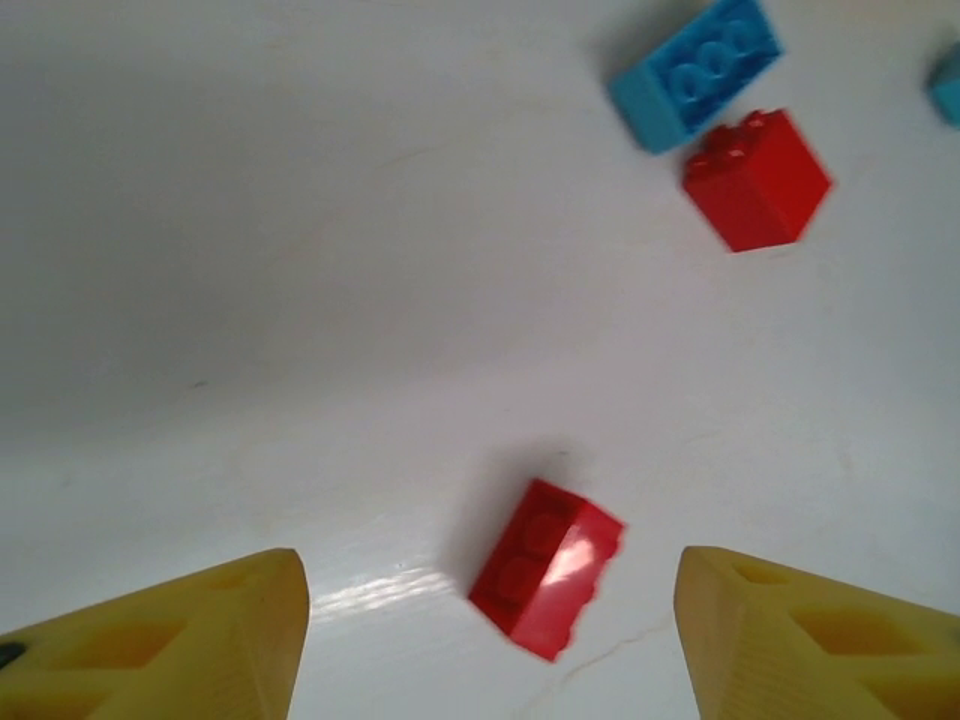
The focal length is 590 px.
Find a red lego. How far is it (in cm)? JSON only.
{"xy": [537, 578], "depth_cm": 17.7}
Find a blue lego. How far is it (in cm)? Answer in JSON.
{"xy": [678, 89], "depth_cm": 20.7}
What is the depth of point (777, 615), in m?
0.068
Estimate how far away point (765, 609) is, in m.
0.069
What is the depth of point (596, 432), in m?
0.219
